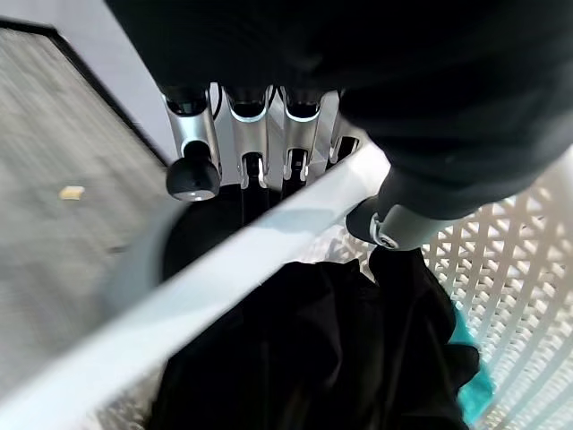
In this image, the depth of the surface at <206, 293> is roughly 96 millimetres.
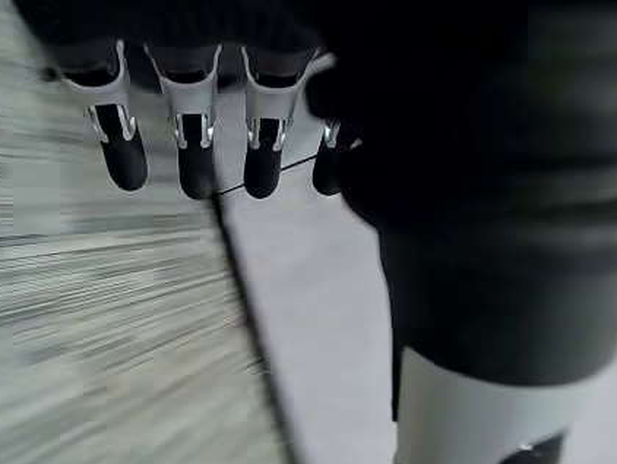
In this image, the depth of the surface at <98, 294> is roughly 799 millimetres.
